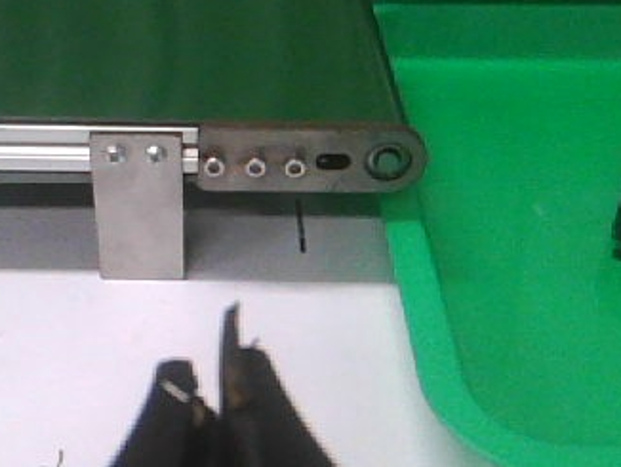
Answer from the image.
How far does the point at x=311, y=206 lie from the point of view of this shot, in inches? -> 16.3 in
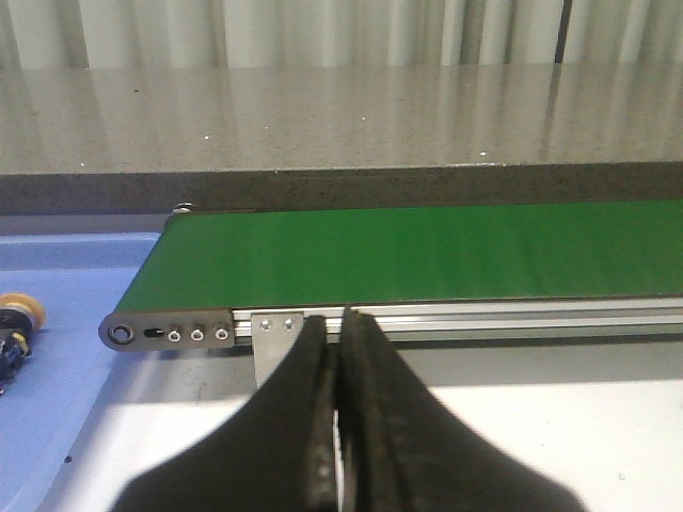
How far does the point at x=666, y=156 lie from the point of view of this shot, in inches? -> 20.3 in
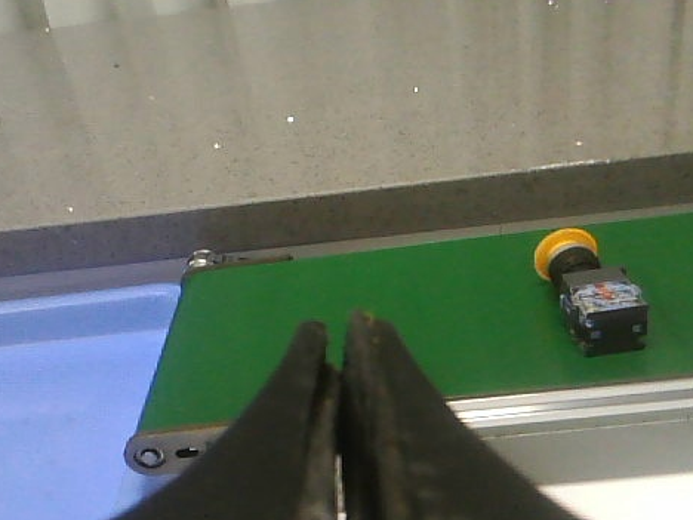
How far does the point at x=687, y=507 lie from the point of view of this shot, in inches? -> 15.5 in
